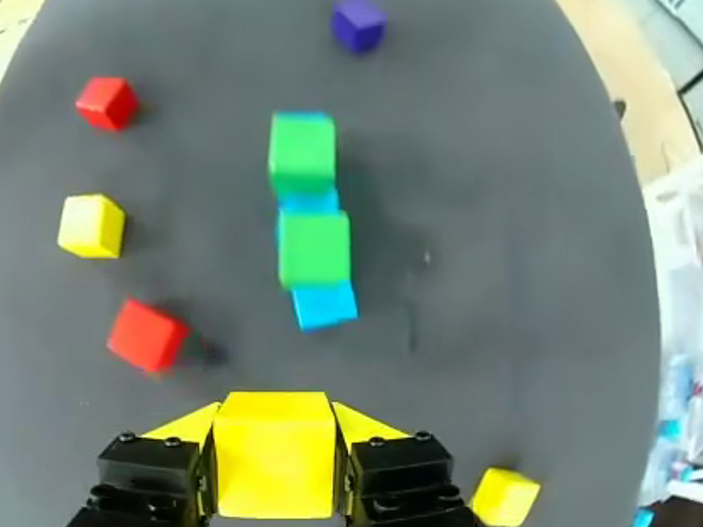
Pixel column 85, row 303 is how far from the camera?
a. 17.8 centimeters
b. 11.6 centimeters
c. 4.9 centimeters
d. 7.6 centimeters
a.
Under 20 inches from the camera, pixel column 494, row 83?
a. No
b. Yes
b.
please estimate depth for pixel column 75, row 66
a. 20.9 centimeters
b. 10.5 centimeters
a.
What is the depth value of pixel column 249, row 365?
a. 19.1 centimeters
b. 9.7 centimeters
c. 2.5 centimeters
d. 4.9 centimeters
a.
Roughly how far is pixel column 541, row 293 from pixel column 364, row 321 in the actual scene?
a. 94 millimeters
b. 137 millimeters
b.
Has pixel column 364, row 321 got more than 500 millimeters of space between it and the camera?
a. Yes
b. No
b.
